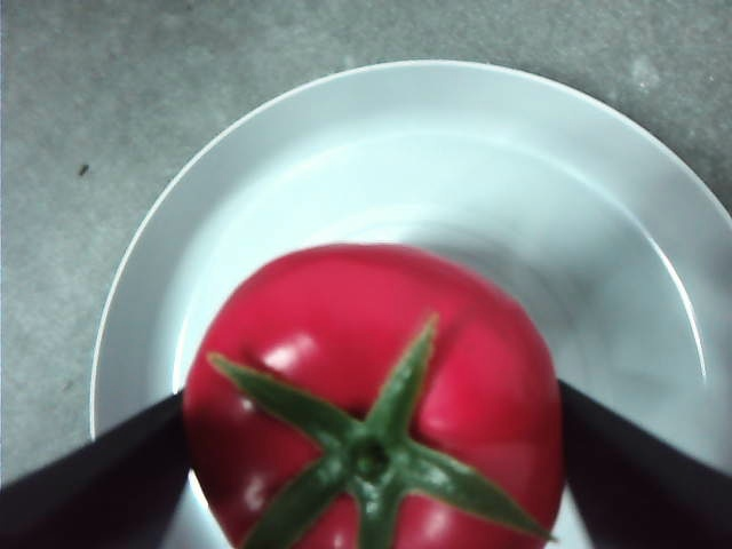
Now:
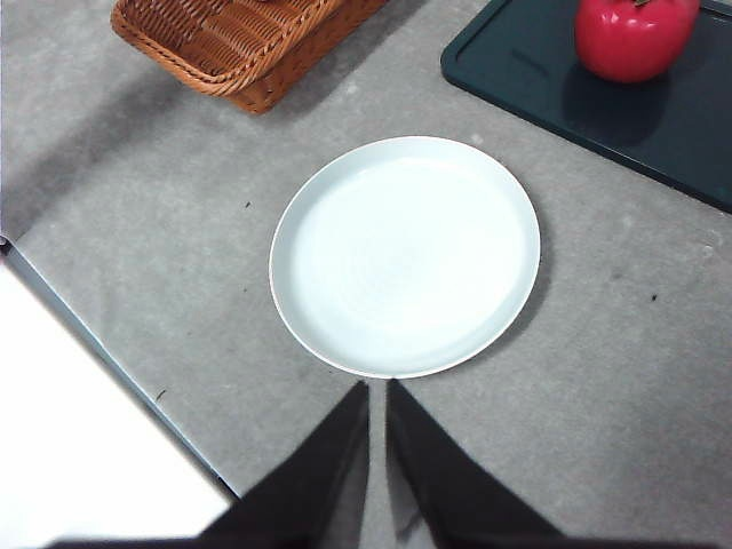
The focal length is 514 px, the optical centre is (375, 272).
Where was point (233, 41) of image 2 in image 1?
out of view
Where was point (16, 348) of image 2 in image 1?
out of view
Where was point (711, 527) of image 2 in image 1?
out of view
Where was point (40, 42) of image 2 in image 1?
out of view
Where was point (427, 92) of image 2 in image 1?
out of view
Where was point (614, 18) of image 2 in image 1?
out of view
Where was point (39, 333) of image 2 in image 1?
out of view
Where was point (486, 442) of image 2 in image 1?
out of view
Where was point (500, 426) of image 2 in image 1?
out of view
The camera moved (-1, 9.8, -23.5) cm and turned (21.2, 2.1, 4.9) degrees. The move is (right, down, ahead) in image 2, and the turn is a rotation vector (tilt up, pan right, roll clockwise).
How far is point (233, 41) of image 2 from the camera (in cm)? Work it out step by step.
Same point in image 1: out of view, so can't triangulate
Estimated depth: about 50.2 cm
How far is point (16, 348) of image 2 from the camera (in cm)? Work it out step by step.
Same point in image 1: out of view, so can't triangulate
Estimated depth: about 40.7 cm
